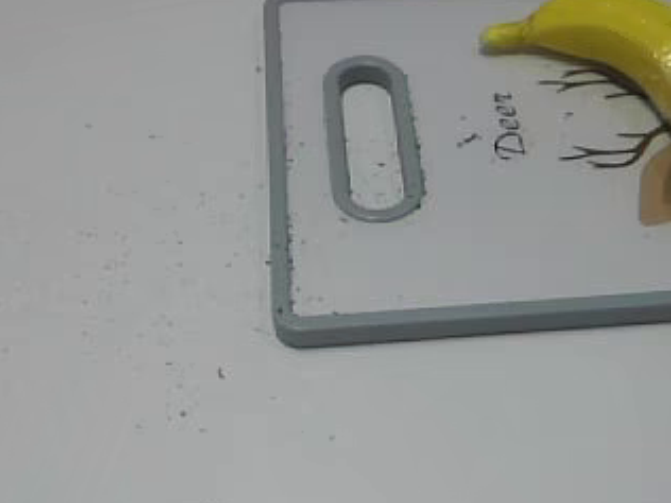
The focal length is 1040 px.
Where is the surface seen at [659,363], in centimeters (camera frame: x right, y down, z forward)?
(12.5, 4.3, 39.4)

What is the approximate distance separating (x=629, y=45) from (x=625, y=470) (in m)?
0.209

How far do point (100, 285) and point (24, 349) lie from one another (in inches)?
1.58

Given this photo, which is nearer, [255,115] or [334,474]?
[334,474]

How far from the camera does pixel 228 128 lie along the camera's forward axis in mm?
497

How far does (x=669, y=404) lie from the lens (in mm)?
379

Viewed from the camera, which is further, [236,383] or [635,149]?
[635,149]

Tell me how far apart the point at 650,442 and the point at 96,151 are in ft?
0.917

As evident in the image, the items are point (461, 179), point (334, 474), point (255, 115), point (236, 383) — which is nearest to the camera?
point (334, 474)

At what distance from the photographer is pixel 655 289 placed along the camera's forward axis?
1.344ft

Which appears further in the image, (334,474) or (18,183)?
(18,183)

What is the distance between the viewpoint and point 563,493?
14.10 inches

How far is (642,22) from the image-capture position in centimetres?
47.5

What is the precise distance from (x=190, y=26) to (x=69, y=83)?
2.73 inches

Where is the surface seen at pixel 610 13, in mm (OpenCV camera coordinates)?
(127, -110, 483)

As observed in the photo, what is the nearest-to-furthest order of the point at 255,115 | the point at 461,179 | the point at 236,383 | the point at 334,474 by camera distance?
the point at 334,474
the point at 236,383
the point at 461,179
the point at 255,115

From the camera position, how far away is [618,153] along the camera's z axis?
46.3 centimetres

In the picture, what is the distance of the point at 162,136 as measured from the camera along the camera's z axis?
0.497 meters

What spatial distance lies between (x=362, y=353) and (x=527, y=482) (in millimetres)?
84

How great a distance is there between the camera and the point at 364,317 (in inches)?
16.13

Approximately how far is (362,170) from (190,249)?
85mm

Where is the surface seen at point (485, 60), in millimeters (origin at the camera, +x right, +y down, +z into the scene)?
(73, -93, 512)

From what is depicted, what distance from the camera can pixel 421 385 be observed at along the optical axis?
39.4 cm
